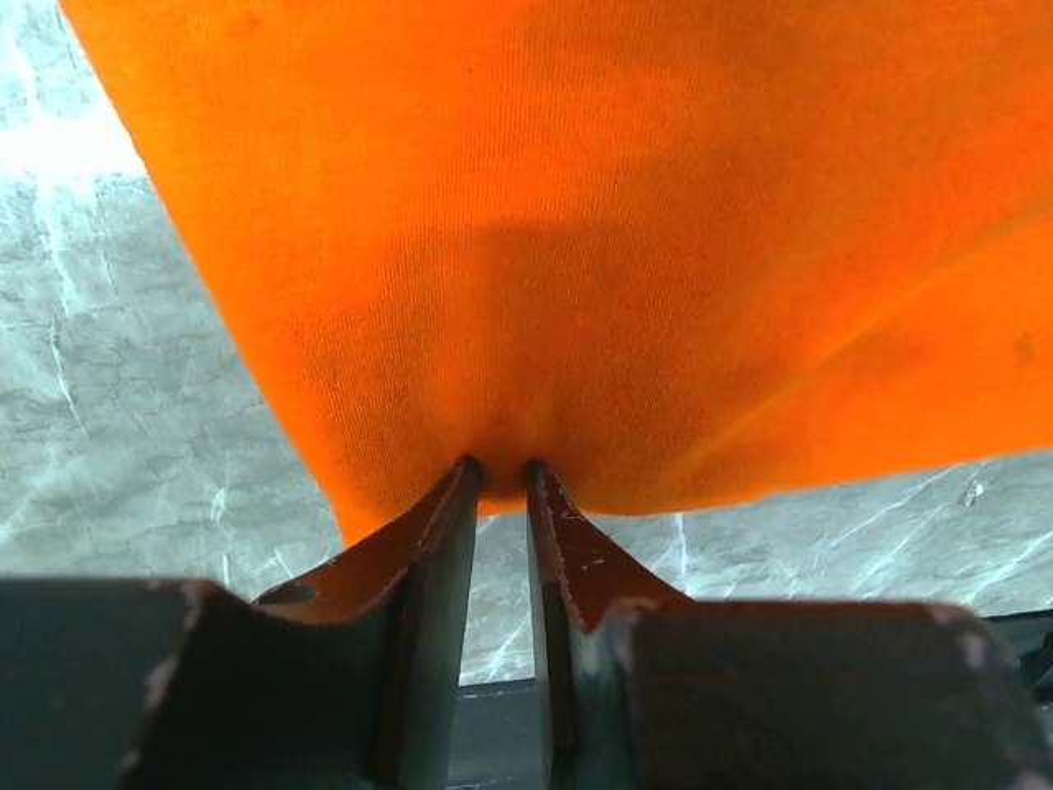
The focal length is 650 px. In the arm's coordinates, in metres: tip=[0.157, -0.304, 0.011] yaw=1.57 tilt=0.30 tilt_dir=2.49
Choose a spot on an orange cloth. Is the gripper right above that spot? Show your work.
Orange cloth: pixel (696, 254)
Spot straight below the gripper: (498, 475)
Gap right in the image ≈ 0.035 m
Gap up in the image ≈ 0.056 m
Image right, in the arm's axes = (cos(yaw), sin(yaw)) = (cos(1.57), sin(1.57)) = (0.001, 1.000)
Image up, in the arm's axes = (-sin(yaw), cos(yaw)) = (-1.000, 0.001)
Move = gap right × image right + gap up × image up = 0.035 × (0.001, 1.000) + 0.056 × (-1.000, 0.001) = (-0.056, 0.035) m
New position = tip + move = (0.157, -0.304) + (-0.056, 0.035) = (0.101, -0.269) m
Distance to move = √((-0.056)² + 0.035²) = 0.066 m
Lined up (within 0.02 m)? 0.066 ≥ 0.02, so no
